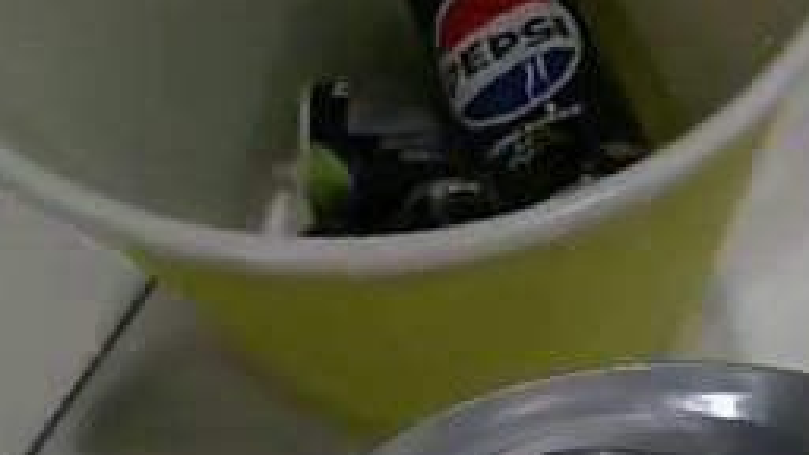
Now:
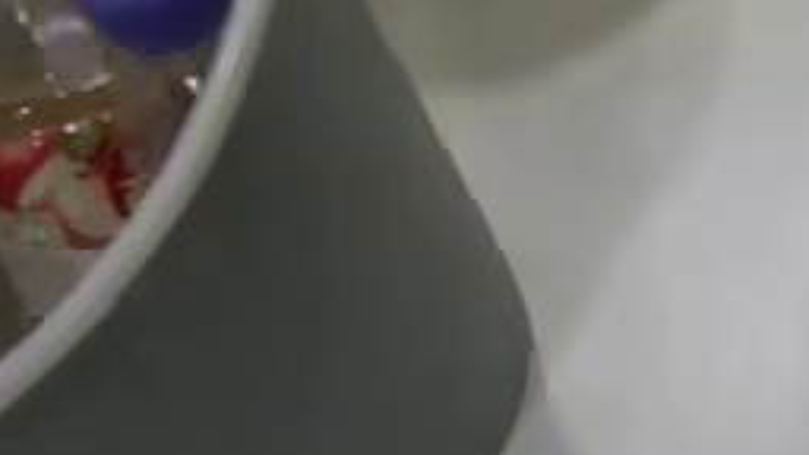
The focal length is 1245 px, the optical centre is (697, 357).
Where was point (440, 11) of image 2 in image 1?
out of view
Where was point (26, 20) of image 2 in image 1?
out of view
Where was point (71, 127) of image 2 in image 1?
out of view
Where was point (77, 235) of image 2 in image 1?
out of view
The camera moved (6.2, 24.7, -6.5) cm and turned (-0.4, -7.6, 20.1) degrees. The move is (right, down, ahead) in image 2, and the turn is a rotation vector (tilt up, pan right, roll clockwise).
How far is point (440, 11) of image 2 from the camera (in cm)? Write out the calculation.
In image 1: out of view, so can't triangulate
Depth ≈ 47.9 cm
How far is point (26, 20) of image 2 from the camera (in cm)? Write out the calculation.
In image 1: out of view, so can't triangulate
Depth ≈ 30.7 cm
